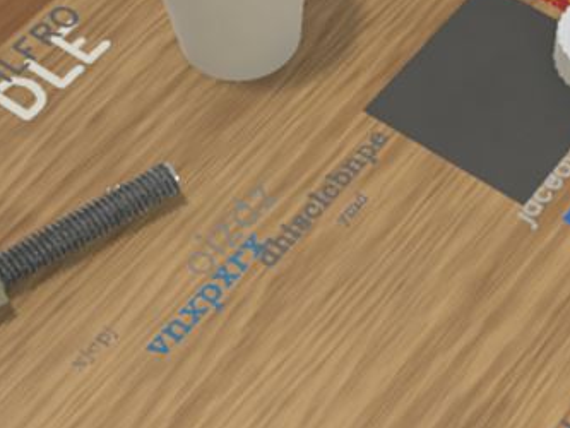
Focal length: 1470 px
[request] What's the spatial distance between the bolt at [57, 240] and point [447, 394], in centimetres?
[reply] 17.2 centimeters
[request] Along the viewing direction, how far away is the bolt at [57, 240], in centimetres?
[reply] 61.2 centimeters
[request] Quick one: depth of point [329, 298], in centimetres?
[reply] 60.7 centimeters
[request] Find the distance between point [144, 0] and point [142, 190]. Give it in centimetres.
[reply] 12.2 centimeters
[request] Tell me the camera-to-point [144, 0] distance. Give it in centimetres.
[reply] 70.3 centimeters
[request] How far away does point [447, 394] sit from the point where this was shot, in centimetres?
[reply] 58.0 centimeters
